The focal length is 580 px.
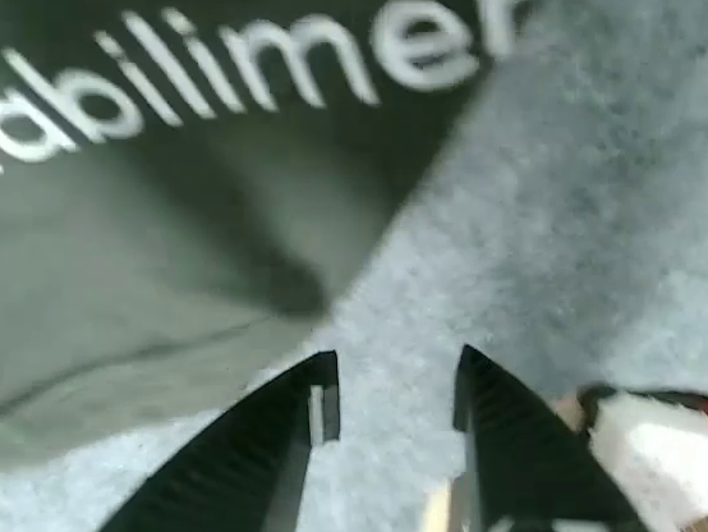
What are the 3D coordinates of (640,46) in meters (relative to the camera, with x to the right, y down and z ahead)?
(0.066, -0.050, 0.132)

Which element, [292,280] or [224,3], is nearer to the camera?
[224,3]

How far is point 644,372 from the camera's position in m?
0.20

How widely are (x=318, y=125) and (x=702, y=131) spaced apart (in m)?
0.10

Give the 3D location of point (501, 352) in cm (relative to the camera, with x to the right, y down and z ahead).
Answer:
(4.6, 2.7, 18.0)

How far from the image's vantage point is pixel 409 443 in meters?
0.19

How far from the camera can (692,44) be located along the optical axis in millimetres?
134

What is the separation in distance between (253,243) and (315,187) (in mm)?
21

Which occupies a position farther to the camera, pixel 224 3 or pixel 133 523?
pixel 224 3

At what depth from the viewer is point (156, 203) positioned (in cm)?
13.0

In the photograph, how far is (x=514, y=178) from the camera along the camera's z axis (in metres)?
0.14

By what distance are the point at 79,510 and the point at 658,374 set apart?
198 mm

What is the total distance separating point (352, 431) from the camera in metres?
0.18

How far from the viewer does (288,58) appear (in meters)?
0.12

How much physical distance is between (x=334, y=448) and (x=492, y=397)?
8.8 cm

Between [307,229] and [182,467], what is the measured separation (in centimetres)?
6.5

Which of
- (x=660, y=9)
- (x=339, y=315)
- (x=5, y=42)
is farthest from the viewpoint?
(x=339, y=315)

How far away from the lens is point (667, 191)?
15.7 centimetres

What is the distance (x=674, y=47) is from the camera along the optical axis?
13.3 centimetres

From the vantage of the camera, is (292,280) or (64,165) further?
(292,280)

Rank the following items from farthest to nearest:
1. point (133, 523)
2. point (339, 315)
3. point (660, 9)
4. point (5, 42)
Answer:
point (339, 315)
point (660, 9)
point (5, 42)
point (133, 523)

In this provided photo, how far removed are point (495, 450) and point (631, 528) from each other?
0.02m

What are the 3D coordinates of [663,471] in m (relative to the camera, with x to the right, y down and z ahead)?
(0.113, 0.075, 0.208)
